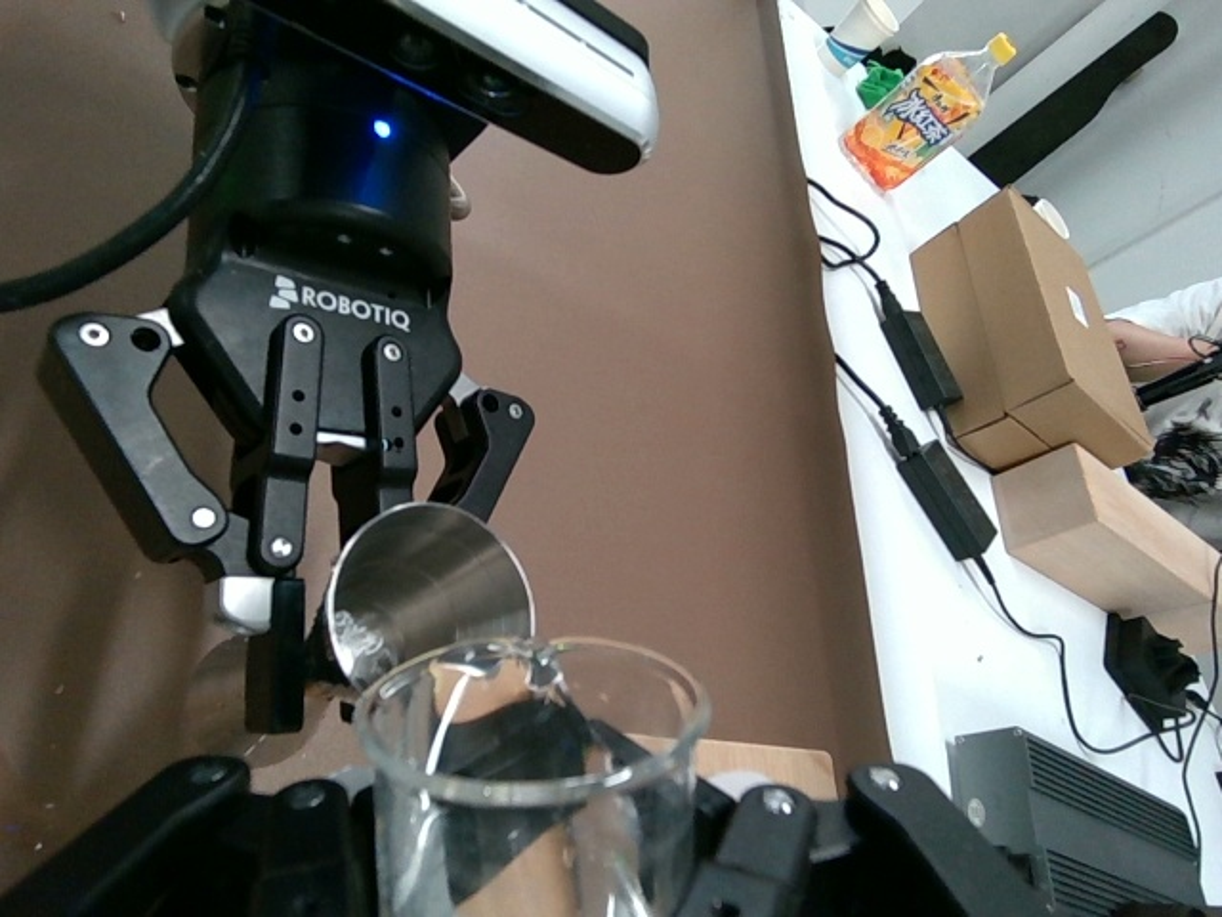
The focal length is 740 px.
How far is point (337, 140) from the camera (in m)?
0.18
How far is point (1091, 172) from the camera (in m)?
2.32
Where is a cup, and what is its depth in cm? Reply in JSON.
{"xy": [499, 765], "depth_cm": 12.3}
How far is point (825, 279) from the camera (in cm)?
76.1
